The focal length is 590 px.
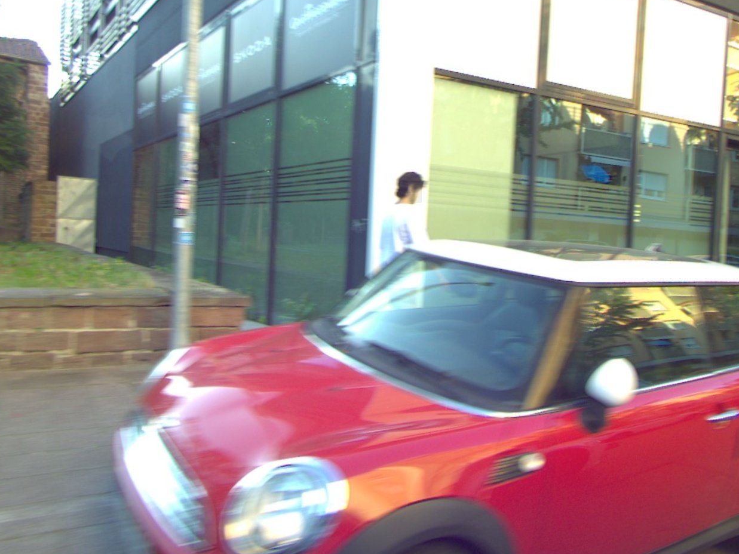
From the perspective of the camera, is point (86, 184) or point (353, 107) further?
point (86, 184)

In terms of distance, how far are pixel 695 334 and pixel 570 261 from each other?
65 cm

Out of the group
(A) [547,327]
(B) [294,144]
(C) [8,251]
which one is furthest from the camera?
(B) [294,144]

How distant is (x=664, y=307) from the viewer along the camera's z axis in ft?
8.97

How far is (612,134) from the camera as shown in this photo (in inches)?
1175

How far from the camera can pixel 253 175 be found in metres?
15.6

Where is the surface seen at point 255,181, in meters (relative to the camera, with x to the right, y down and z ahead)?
(-3.21, -2.59, 16.30)

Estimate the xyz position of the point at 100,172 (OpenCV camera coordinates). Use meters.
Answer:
(-7.50, -2.78, 15.65)

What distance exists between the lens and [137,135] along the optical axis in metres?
12.4

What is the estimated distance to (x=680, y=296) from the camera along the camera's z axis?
279 cm

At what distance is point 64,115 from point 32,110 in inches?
165

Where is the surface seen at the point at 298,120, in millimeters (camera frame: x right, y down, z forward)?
(-1921, -4033, 15546)

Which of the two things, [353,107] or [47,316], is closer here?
[47,316]

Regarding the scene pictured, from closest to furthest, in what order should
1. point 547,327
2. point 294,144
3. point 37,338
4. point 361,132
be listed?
point 547,327 < point 37,338 < point 361,132 < point 294,144

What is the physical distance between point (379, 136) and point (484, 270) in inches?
132

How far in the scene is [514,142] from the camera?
22.4m

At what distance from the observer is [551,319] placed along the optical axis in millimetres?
2403

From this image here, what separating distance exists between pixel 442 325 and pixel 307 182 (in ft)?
48.2

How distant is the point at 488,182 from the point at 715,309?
21.2 metres

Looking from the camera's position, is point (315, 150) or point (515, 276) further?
point (315, 150)

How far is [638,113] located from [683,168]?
3067 cm

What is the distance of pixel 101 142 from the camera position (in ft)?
50.8

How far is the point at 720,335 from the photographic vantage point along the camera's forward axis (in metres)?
3.08
